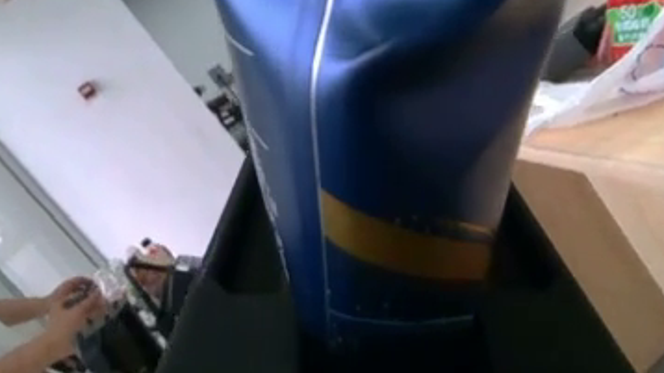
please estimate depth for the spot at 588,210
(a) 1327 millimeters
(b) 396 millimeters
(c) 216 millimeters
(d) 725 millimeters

a

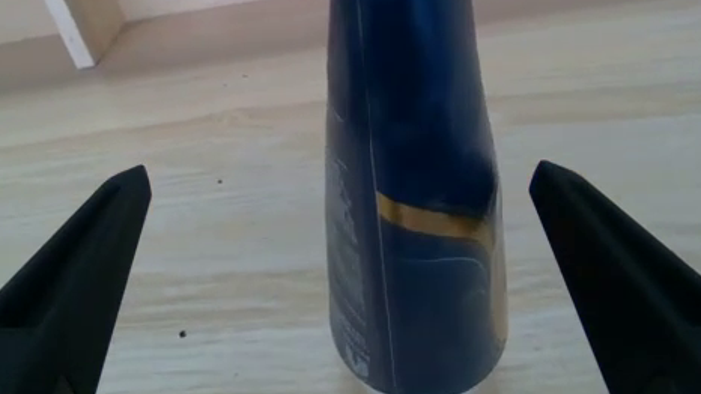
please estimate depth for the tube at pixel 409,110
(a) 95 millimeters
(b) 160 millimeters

a

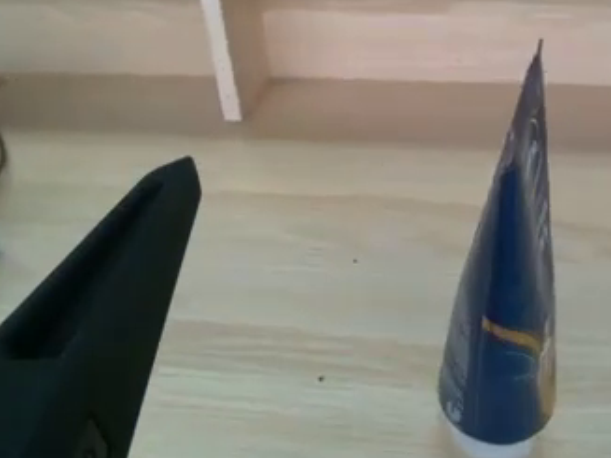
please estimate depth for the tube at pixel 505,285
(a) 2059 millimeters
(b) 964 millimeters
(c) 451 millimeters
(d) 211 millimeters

d

